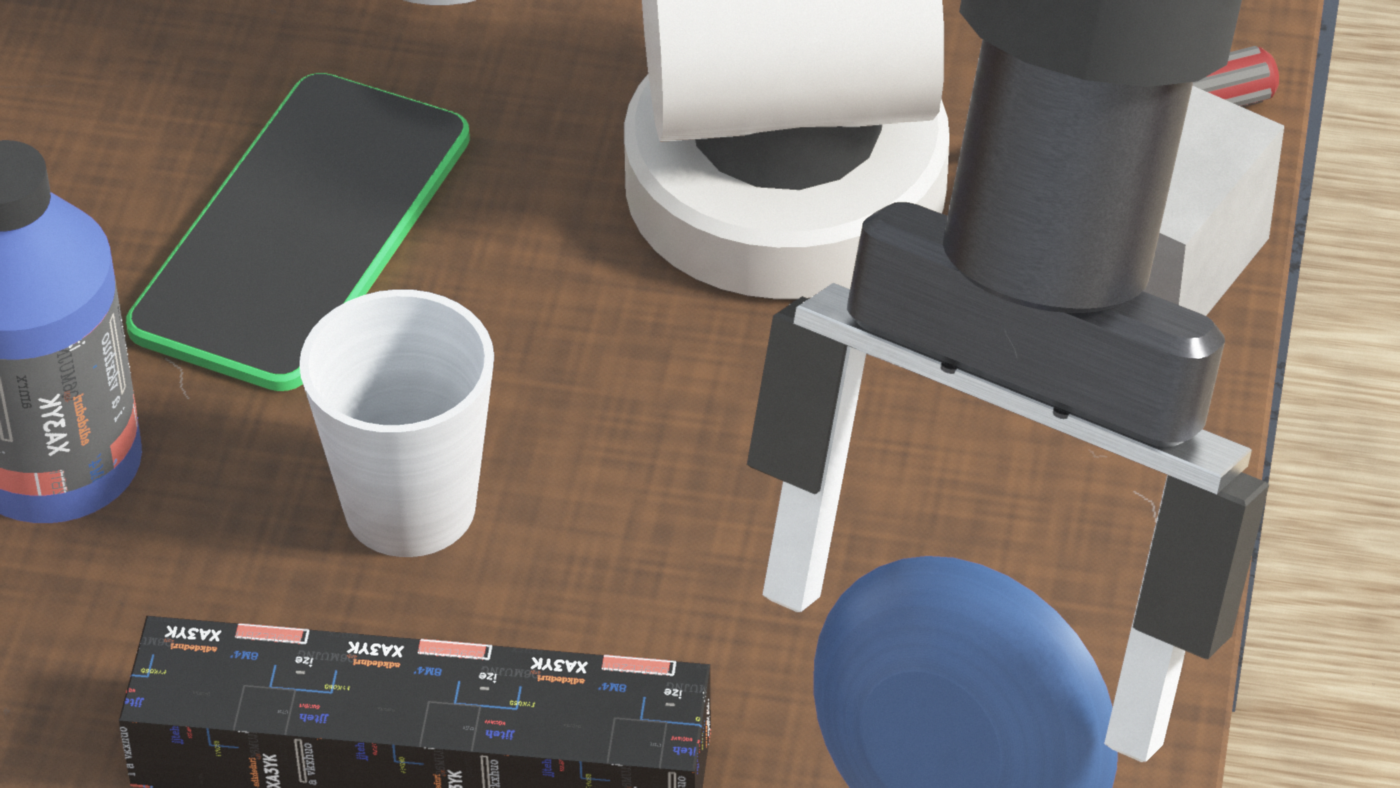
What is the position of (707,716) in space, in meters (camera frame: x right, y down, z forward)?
(0.002, 0.107, 1.359)

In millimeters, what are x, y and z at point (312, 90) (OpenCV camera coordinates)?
(-149, -117, 1578)

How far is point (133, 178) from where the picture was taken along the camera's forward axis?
1558 mm

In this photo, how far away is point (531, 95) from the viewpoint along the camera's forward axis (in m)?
1.588

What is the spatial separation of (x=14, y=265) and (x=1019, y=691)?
412 mm

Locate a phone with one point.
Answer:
(297, 228)

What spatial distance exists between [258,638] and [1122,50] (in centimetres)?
45.5

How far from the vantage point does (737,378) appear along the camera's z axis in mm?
1487

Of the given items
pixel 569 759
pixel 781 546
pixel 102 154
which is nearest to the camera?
pixel 781 546

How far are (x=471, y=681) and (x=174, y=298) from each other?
235mm

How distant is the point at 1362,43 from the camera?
110.74 inches

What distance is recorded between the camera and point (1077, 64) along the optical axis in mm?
1021

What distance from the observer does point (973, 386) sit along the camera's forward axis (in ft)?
3.604

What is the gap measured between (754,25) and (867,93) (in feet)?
0.164

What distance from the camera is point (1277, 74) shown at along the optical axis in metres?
1.570

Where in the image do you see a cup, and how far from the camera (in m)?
(401, 383), 1.436 m

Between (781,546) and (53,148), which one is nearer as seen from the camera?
(781,546)

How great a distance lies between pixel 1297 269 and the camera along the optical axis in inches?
84.55

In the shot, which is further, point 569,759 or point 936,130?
point 936,130
